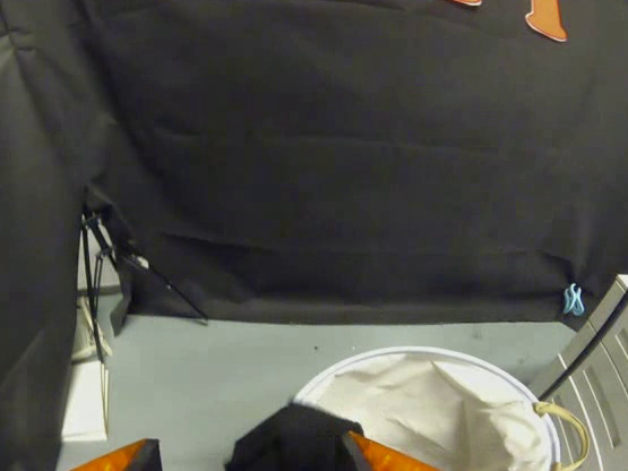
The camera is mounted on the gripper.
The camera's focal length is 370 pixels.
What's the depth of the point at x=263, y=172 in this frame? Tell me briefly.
Seen from the camera, the point at x=263, y=172 lies at a depth of 0.787 m.
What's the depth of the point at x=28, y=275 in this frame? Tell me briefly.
Seen from the camera, the point at x=28, y=275 lies at a depth of 0.594 m.
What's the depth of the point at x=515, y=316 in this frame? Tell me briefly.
Seen from the camera, the point at x=515, y=316 lies at a depth of 1.083 m.
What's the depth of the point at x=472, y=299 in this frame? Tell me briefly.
Seen from the camera, the point at x=472, y=299 lies at a depth of 1.073 m.
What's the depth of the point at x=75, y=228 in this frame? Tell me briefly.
Seen from the camera, the point at x=75, y=228 lies at a depth of 0.728 m.
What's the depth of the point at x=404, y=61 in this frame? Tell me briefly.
Seen from the camera, the point at x=404, y=61 lies at a depth of 0.652 m.
